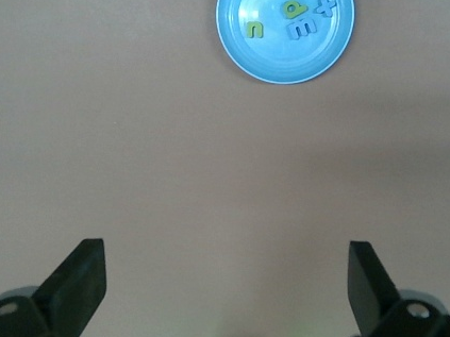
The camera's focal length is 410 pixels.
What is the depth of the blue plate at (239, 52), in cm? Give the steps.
Real span ≈ 20.0 cm
Opposite edges: (216, 14), (354, 14)
Span in pixels = 354 − 216 = 138 px
Depth = focal length × real span / span in pixels = 410 × 20.0 / 138 = 59.4 cm
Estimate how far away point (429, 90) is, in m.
0.63
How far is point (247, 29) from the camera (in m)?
0.61
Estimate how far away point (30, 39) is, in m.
0.63
